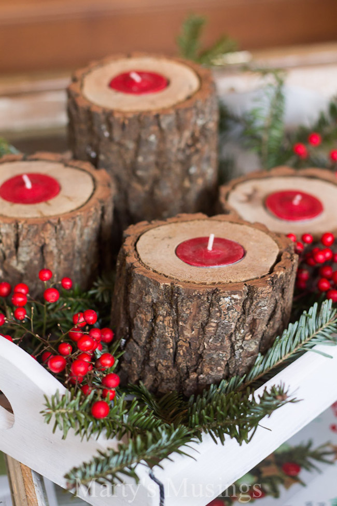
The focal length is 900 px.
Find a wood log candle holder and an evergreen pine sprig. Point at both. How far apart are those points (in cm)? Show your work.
Wood log candle holder: at (199, 299), depth ≈ 48.5 cm
Evergreen pine sprig: at (131, 456), depth ≈ 44.4 cm
Offset in the image plane ≈ 8.3 cm
Depth offset = 48.5 − 44.4 = 4.1 cm
Straight-line distance = √(offset in the image plane² + depth offset²) = √(8.3² + 4.1²) = 9.3 cm
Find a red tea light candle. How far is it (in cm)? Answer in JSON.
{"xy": [210, 251], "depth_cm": 51.3}
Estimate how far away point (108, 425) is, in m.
0.46
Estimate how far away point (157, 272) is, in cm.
49.9
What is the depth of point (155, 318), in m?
0.50
